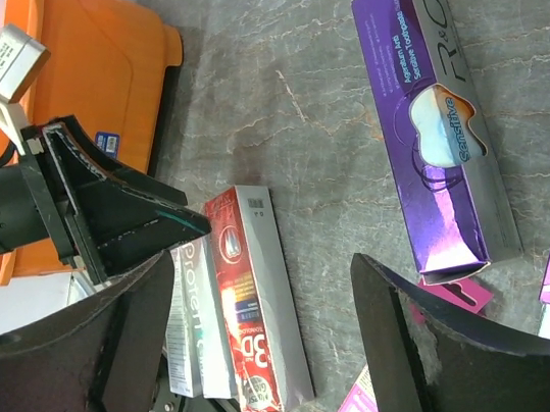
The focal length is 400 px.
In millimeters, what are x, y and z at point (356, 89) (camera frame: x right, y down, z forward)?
(65, -93, 319)

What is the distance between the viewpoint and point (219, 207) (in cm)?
37.2

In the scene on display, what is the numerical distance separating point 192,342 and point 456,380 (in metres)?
0.383

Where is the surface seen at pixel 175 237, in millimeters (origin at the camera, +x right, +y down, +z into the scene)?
(-70, 22, 277)

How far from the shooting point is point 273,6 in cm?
38.7

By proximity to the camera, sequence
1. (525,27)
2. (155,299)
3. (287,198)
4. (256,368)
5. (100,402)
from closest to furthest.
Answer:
(100,402) → (155,299) → (525,27) → (256,368) → (287,198)

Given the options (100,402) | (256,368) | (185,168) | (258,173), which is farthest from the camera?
(185,168)

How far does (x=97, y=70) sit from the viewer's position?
1.397 feet

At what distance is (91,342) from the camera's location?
7.8 cm

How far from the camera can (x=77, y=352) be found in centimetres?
7.2

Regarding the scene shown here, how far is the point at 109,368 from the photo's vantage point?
87mm

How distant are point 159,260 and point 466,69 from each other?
0.227 meters

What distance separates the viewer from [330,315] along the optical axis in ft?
1.091

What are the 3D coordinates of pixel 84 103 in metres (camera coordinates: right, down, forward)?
(-0.208, -0.111, 0.427)

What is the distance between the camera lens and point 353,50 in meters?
0.322

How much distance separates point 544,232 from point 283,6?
0.292 m

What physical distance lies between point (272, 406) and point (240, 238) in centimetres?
14.2

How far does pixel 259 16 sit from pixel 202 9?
0.362 feet

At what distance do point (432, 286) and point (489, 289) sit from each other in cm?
3.6

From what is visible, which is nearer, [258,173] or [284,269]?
[284,269]

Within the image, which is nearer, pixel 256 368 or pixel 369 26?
pixel 369 26

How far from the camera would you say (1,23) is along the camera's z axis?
56.6 centimetres

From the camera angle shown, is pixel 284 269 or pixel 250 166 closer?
pixel 284 269
